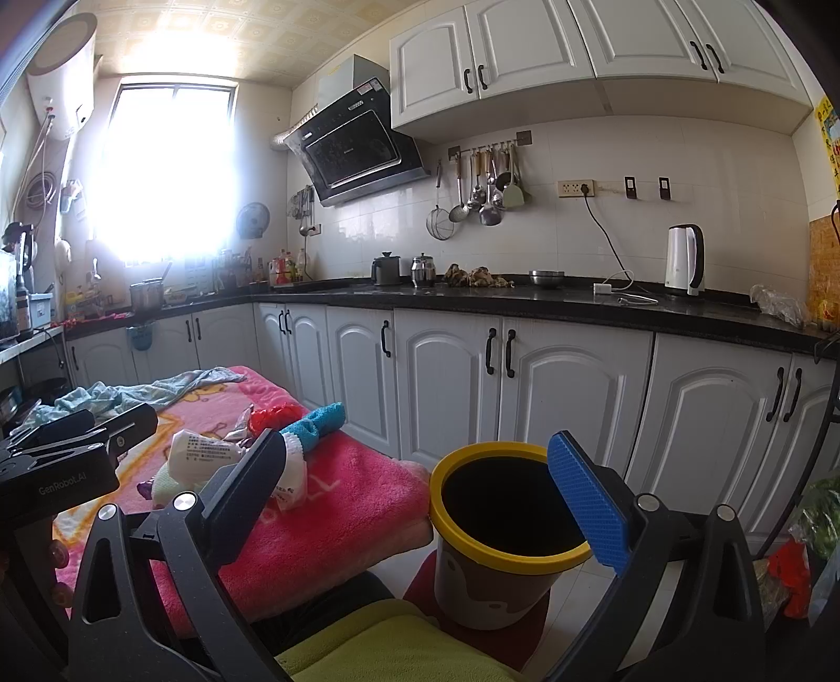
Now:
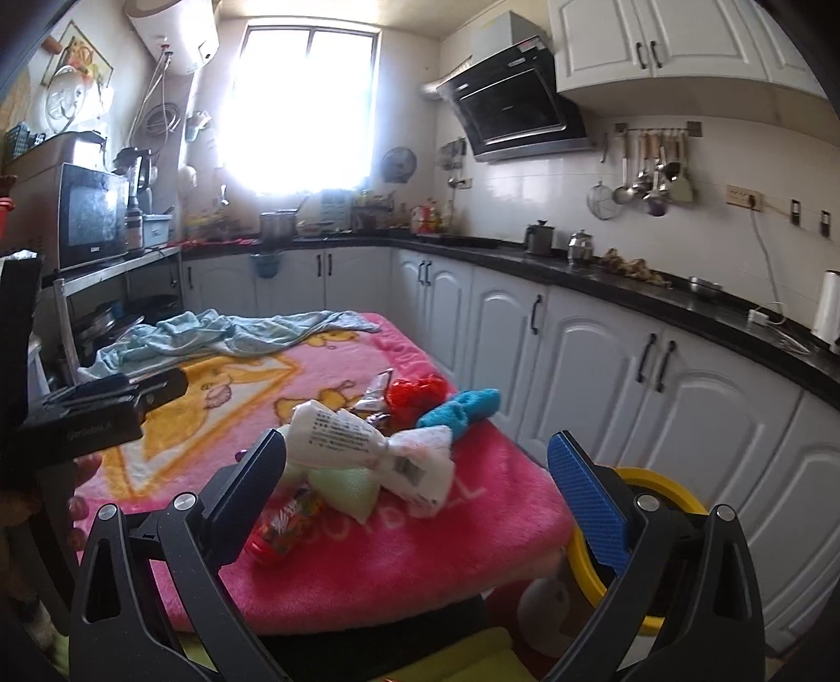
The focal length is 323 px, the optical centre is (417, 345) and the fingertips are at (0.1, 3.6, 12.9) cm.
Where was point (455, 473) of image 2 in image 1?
[309, 470]
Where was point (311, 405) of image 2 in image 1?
[184, 431]
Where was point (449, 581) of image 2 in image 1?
[321, 554]
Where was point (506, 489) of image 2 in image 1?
[358, 477]
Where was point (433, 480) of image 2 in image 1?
[288, 476]
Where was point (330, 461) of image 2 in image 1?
[205, 472]
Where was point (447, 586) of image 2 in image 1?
[321, 559]
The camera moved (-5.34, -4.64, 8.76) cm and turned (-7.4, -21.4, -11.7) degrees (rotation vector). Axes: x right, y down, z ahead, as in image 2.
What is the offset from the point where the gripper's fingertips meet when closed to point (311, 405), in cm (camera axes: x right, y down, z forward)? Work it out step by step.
Match in image 1: (184, 431)
Lens distortion: too large to triangulate
Depth by eye ≈ 29.5 cm
Right of the camera ≈ -10.2 cm
Down from the camera ≈ 5.8 cm
Offset = (right, down, depth) − fingertips = (-10.2, 5.8, 29.5) − (0.1, 3.6, 12.9) = (-10.3, 2.2, 16.6) cm
Between the fingers? no
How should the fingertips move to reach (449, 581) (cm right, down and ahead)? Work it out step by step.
Match in image 1: (321, 554)
Lens distortion: too large to triangulate
Depth by eye ≈ 22.5 cm
Right of the camera ≈ 2.8 cm
Down from the camera ≈ 20.6 cm
Offset = (right, down, depth) − fingertips = (2.8, 20.6, 22.5) − (0.1, 3.6, 12.9) = (2.7, 17.0, 9.6) cm
Between the fingers? no
